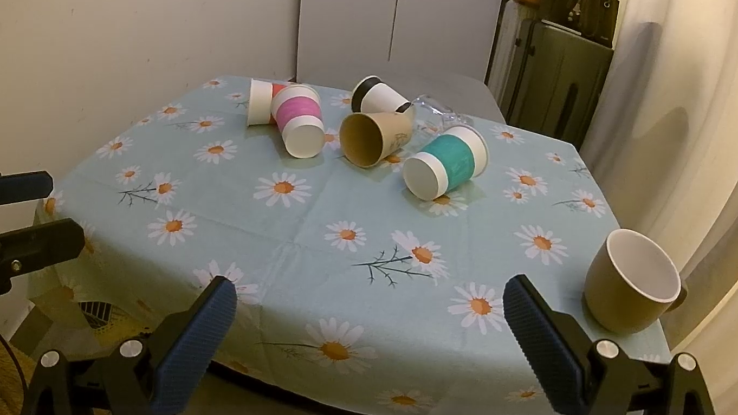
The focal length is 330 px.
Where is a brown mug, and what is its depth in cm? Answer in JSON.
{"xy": [640, 265], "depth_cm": 25.2}
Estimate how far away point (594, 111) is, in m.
1.008
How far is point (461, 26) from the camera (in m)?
1.427
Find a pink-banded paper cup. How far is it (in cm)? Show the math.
Location: (297, 113)
Edges: (277, 125), (321, 117)
Size in pixels = sqrt((321 - 277)^2 + (125 - 117)^2) = 45 px
True size ≈ 5.9 cm
Distance from the camera = focal length * true size / size in pixels = 330 * 5.9 / 45 = 43.3 cm
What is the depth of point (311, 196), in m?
0.370
